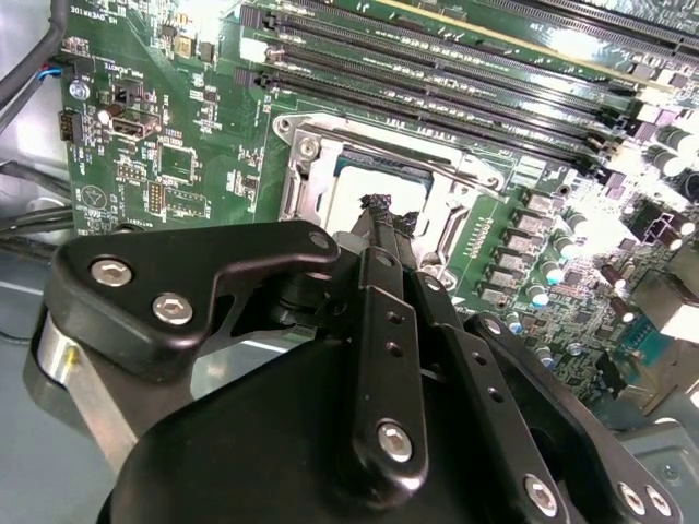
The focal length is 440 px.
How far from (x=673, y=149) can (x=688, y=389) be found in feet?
0.369

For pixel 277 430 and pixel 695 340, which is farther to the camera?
pixel 695 340

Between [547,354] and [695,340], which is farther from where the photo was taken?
[547,354]

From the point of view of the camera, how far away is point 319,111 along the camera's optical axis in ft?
0.590

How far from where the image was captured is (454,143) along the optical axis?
18.2 centimetres

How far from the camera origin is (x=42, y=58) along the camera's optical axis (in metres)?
0.155

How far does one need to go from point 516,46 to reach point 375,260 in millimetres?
107

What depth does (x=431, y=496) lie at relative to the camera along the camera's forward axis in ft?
0.213

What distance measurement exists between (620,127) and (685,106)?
3.3 cm

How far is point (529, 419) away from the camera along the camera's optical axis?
9.8 cm

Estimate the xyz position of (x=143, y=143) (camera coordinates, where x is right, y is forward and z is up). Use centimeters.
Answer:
(-9.2, 19.3, 5.2)

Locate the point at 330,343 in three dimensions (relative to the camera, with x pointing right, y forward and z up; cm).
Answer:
(-0.3, 8.8, -1.7)

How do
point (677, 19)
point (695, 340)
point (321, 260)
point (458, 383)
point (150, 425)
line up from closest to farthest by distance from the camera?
point (150, 425)
point (458, 383)
point (321, 260)
point (677, 19)
point (695, 340)

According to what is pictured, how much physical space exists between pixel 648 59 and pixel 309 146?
13.3 cm

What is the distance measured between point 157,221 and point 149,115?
0.171ft

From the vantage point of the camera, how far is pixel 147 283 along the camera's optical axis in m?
0.074

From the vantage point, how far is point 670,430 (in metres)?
0.198

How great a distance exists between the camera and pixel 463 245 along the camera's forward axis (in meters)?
0.208

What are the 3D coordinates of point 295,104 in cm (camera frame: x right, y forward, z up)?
(-2.2, 18.0, 6.5)

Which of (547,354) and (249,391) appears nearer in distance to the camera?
(249,391)

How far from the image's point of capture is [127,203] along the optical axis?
0.210 meters

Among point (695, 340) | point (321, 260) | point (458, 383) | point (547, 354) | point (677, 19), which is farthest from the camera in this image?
point (547, 354)

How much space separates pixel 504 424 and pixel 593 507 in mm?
23
